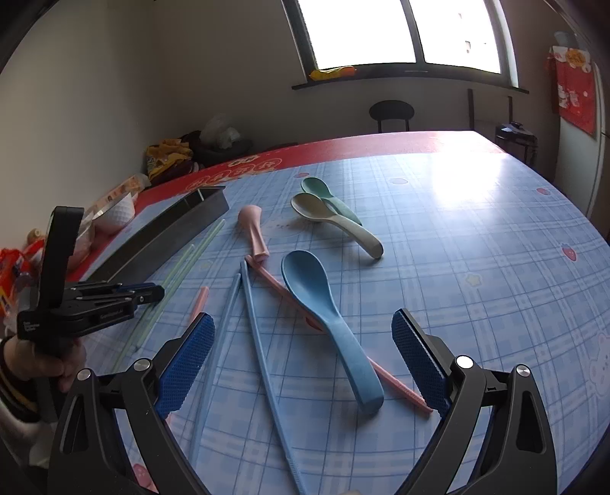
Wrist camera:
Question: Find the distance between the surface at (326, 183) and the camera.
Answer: 37.1 centimetres.

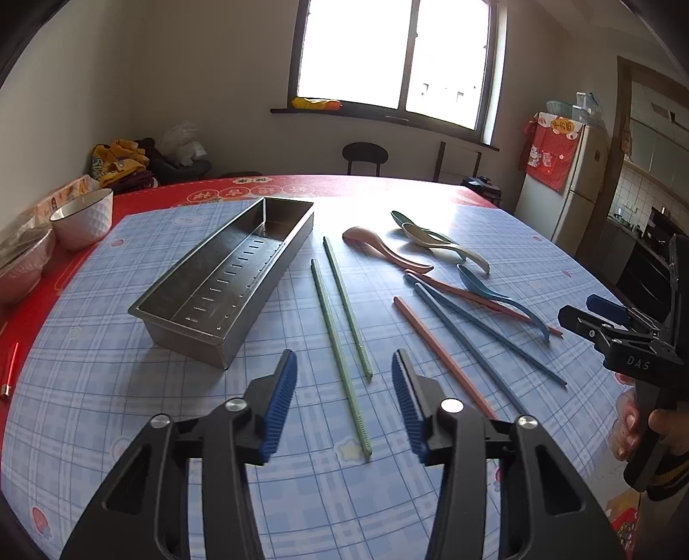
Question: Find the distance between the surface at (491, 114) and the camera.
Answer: 144.3 centimetres.

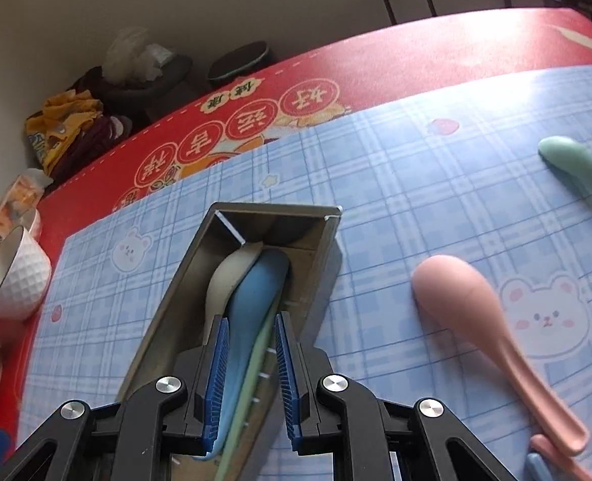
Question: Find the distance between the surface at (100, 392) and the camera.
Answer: 20.2 centimetres.

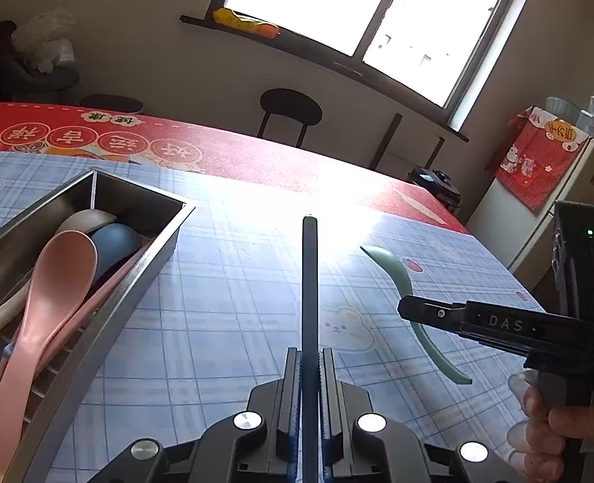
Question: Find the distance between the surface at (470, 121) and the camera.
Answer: 162.3 centimetres.

